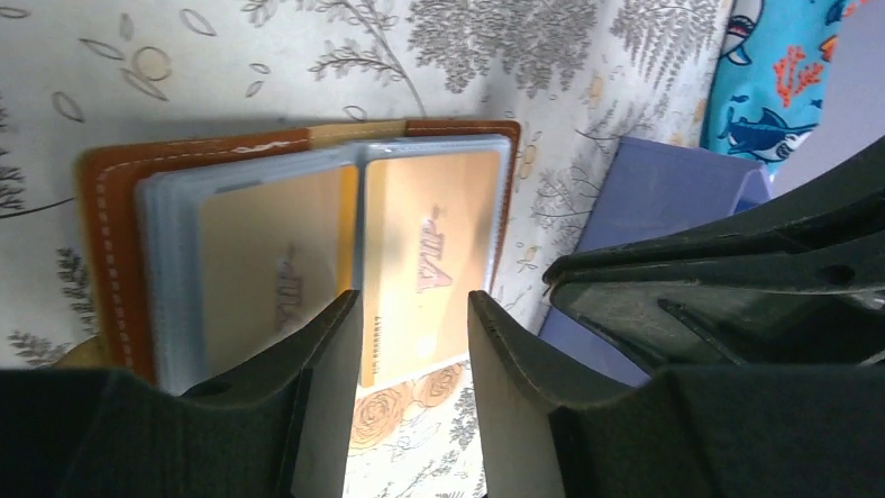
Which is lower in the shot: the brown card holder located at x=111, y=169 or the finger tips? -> the finger tips
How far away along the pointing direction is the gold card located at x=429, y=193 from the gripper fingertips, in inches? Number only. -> 1.2
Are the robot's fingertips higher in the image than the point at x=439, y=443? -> yes
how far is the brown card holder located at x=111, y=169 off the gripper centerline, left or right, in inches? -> left 2.6
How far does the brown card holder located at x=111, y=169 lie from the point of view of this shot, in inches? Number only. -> 4.1
